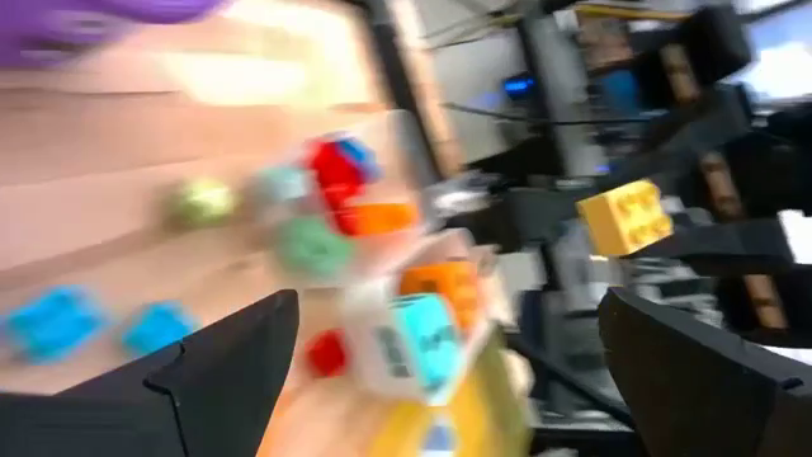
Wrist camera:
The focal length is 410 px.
> 4.1 cm forward along the gripper axis — would that still leave it short of the yellow block at x=624, y=216? Return a boolean.
true
> Is the gripper pointing at the yellow block at x=624, y=216 tightly enough, meaning within 4 cm? Return a boolean.
false
